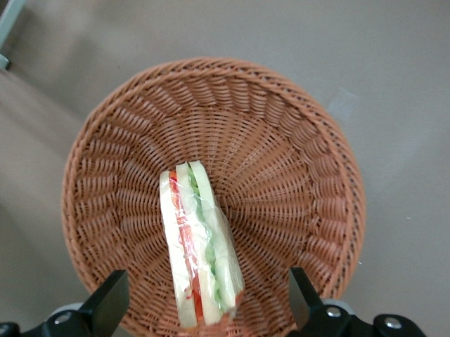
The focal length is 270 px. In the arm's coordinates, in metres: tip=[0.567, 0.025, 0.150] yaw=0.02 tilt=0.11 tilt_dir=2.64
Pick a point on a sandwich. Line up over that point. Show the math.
Sandwich: pixel (208, 280)
Going straight down, the gripper lands at: (221, 221)
Error right in the picture: about -0.006 m
Error up in the picture: about -0.033 m
Picture right, in the arm's axes = (cos(yaw), sin(yaw)) = (cos(0.02), sin(0.02)) = (1.000, 0.020)
Picture up, in the arm's axes = (-sin(yaw), cos(yaw)) = (-0.020, 1.000)
Move = error right * picture right + error up * picture up = -0.006 * (1.000, 0.020) + (-0.033) * (-0.020, 1.000) = (-0.005, -0.033) m
Target = tip + move = (0.567, 0.025) + (-0.005, -0.033) = (0.562, -0.008) m
Distance to move = sqrt((-0.005)^2 + (-0.033)^2) = 0.033 m
Lined up already (within 0.02 m)? 0.033 >= 0.02, so no
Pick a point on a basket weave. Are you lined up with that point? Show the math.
Basket weave: pixel (277, 158)
Going straight down, the gripper lands at: (221, 221)
Error right in the picture: about 0.054 m
Error up in the picture: about 0.053 m
Picture right, in the arm's axes = (cos(yaw), sin(yaw)) = (cos(0.02), sin(0.02)) = (1.000, 0.020)
Picture up, in the arm's axes = (-sin(yaw), cos(yaw)) = (-0.020, 1.000)
Move = error right * picture right + error up * picture up = 0.054 * (1.000, 0.020) + 0.053 * (-0.020, 1.000) = (0.053, 0.054) m
Target = tip + move = (0.567, 0.025) + (0.053, 0.054) = (0.620, 0.079) m
Distance to move = sqrt(0.053^2 + 0.054^2) = 0.076 m
Lined up (within 0.02 m)? 0.076 >= 0.02, so no
